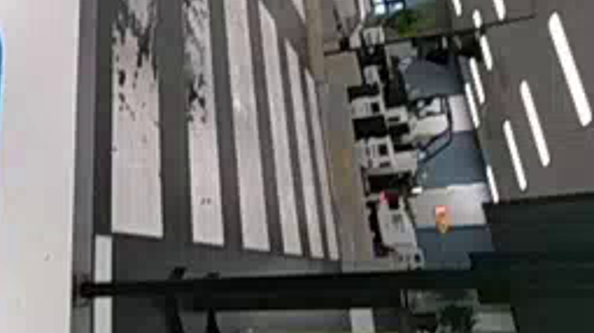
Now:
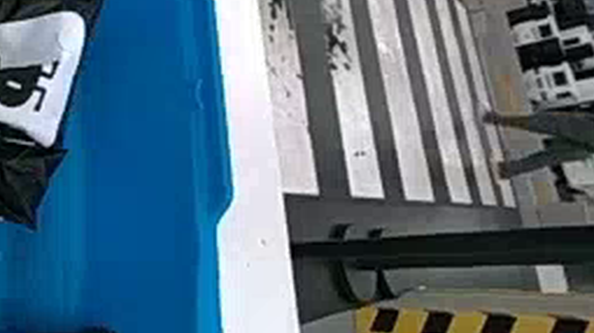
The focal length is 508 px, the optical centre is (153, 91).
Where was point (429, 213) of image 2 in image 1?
[263, 261]
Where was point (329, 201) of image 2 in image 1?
[171, 244]
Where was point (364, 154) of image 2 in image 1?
[210, 202]
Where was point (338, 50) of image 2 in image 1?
[197, 103]
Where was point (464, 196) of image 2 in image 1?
[296, 248]
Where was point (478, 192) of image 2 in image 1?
[308, 244]
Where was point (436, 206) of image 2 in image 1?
[270, 255]
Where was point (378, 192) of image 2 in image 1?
[218, 238]
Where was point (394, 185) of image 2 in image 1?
[235, 233]
